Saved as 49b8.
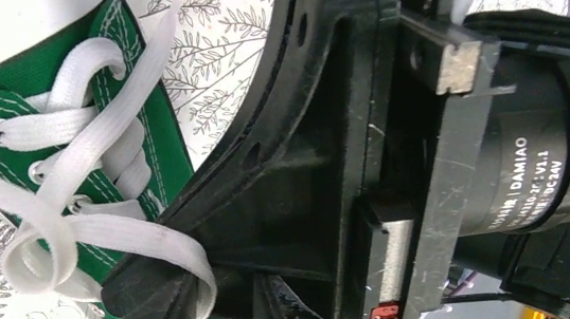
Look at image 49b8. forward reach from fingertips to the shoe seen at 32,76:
47mm
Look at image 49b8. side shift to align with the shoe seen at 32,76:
62mm to the left
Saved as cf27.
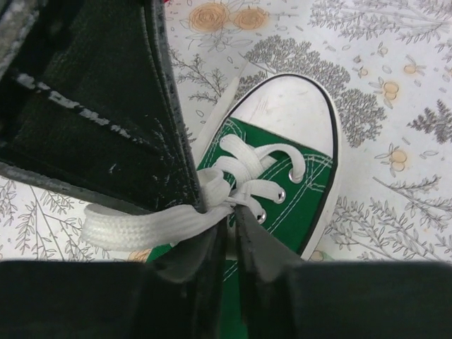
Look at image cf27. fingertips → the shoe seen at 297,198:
50mm
